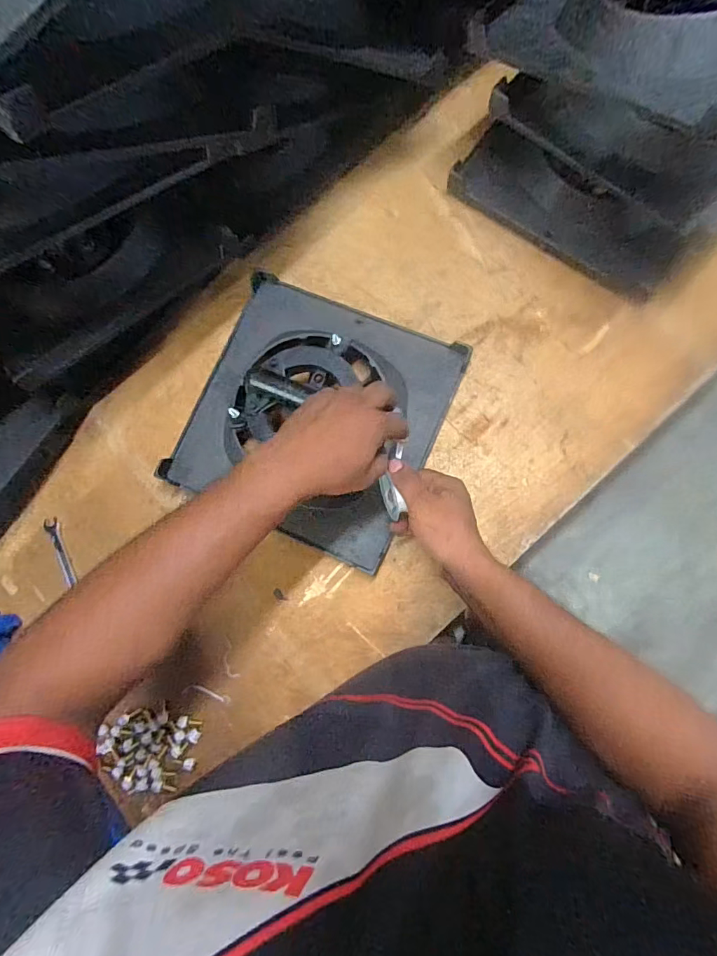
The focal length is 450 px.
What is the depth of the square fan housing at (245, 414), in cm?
52.2
